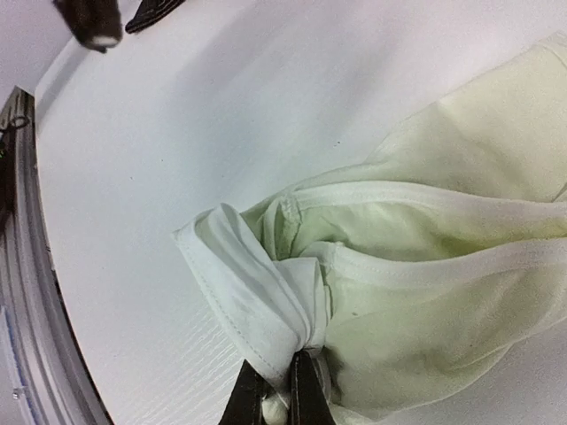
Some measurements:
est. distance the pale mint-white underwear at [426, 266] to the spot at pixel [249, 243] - 5.6 cm
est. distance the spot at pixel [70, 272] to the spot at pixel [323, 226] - 18.1 cm
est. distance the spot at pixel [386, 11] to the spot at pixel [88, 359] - 26.5 cm
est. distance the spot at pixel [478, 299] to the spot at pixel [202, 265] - 8.8 cm
